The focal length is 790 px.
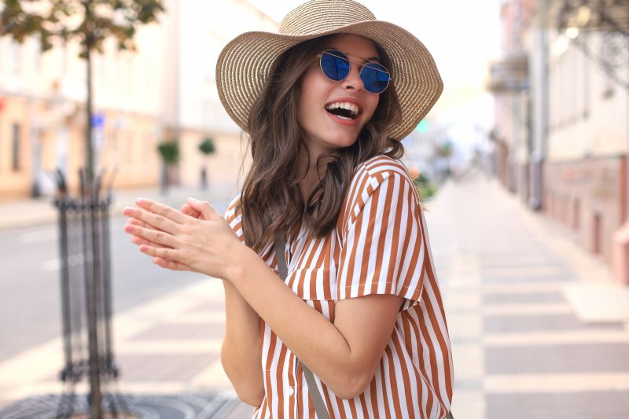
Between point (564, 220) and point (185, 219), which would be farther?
point (564, 220)

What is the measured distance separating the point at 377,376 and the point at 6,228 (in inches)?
784

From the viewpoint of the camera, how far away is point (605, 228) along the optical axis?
1223 cm

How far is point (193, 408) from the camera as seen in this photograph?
5.42 metres

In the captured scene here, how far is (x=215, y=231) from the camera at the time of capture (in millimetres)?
1678

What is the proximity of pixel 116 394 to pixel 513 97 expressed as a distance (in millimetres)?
31549

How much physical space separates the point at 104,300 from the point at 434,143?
2291 inches

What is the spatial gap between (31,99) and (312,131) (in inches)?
1178

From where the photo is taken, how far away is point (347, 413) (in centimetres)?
166

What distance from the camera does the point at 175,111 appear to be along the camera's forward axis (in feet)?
163

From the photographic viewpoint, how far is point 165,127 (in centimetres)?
4775

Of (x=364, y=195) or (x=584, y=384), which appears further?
(x=584, y=384)

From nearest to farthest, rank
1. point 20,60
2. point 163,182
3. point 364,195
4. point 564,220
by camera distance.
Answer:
1. point 364,195
2. point 564,220
3. point 20,60
4. point 163,182

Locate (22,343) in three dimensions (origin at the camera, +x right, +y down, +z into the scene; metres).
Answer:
(-2.91, 1.33, 7.84)

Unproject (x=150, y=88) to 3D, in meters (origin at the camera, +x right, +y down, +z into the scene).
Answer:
(-9.14, -6.75, 43.84)

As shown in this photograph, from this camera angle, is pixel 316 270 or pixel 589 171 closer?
pixel 316 270

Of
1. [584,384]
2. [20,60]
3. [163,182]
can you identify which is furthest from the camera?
[163,182]

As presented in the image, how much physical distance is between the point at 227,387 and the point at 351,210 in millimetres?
4523

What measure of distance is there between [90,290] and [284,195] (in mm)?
3320

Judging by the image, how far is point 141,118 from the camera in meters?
42.6

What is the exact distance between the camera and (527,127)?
98.3ft

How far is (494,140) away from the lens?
58344 millimetres

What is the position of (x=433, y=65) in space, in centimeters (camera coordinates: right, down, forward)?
(30, -37, 201)
